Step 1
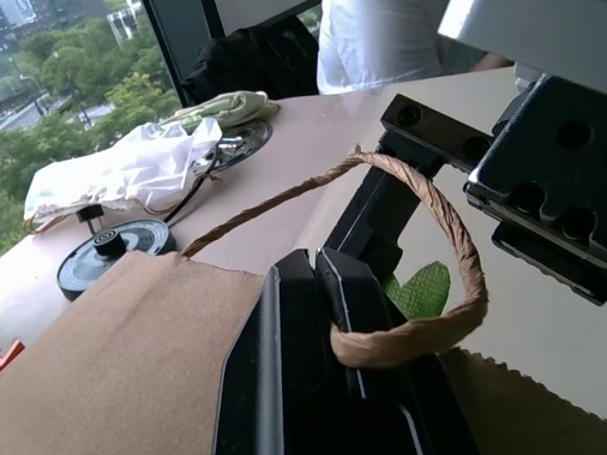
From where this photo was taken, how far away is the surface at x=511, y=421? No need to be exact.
9 cm
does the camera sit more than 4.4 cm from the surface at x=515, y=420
yes
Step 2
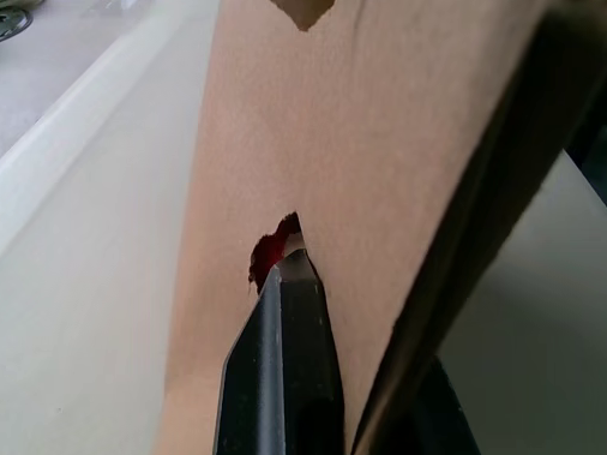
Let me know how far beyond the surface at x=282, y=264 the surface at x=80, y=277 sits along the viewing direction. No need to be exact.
14 cm
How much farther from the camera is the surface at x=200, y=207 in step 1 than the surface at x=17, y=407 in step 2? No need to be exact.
35 cm
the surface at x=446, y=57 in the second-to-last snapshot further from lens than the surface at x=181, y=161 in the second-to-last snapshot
yes
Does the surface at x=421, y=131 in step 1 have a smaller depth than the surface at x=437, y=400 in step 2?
no
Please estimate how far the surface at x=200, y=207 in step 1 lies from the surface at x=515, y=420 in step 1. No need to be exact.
46 cm
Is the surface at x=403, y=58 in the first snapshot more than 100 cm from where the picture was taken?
no
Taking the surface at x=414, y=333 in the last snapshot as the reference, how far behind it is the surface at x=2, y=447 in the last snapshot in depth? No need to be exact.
9 cm
